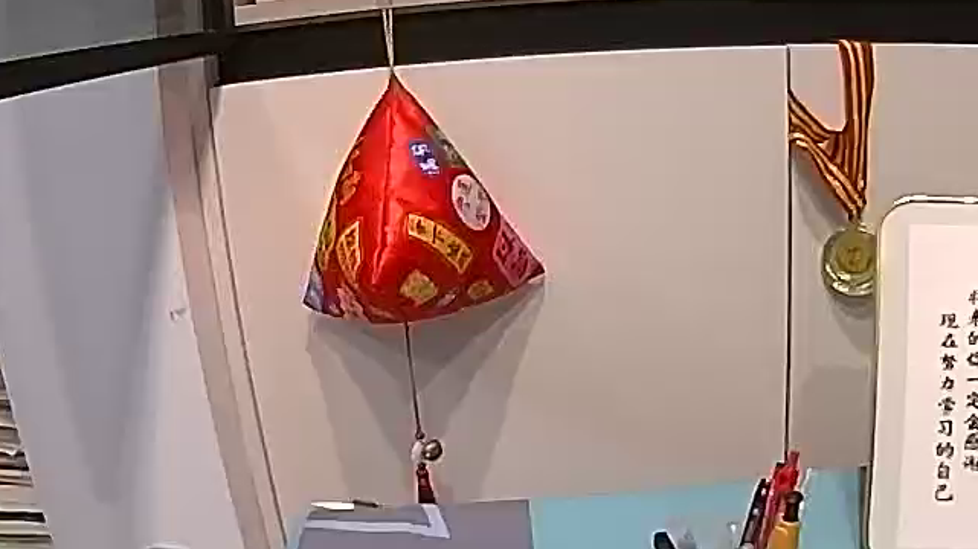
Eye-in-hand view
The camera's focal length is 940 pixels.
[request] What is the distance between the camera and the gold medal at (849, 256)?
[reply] The gold medal at (849, 256) has a depth from the camera of 851 mm.
